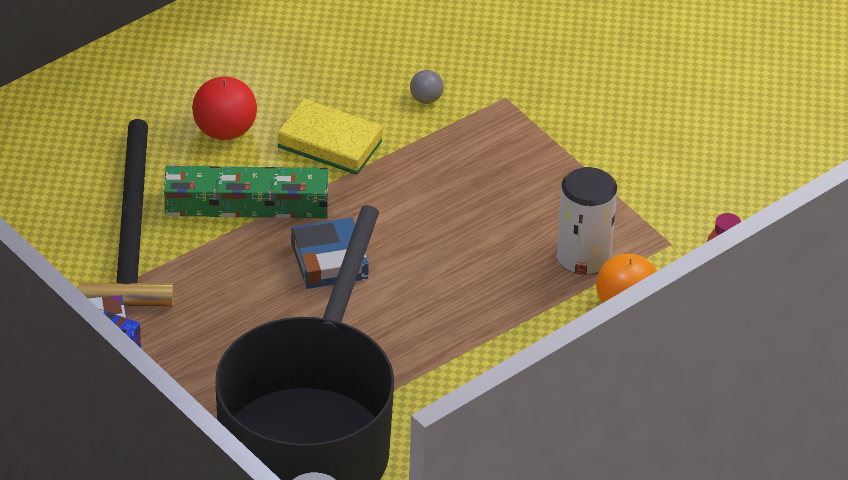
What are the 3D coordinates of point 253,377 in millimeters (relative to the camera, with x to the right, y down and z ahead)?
(-195, 157, 4166)

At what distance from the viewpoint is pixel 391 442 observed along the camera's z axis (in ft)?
13.635

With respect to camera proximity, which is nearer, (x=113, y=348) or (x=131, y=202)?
(x=113, y=348)

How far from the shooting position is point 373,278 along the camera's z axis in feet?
14.263

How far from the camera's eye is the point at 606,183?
4.299 meters

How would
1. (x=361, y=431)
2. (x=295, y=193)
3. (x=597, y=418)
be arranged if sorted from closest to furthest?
(x=597, y=418) < (x=361, y=431) < (x=295, y=193)

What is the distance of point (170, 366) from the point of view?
4.233 meters

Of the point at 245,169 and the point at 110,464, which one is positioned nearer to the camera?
the point at 110,464

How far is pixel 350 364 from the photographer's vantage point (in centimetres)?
416.2

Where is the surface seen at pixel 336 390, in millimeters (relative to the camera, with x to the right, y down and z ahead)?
(-101, 174, 4201)

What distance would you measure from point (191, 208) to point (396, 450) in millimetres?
455

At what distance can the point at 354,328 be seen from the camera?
4124mm

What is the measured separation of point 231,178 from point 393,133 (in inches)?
9.50

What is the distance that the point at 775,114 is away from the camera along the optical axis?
180.34 inches

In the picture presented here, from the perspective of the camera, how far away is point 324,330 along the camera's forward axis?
4143 millimetres

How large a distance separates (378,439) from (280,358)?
18.4 cm
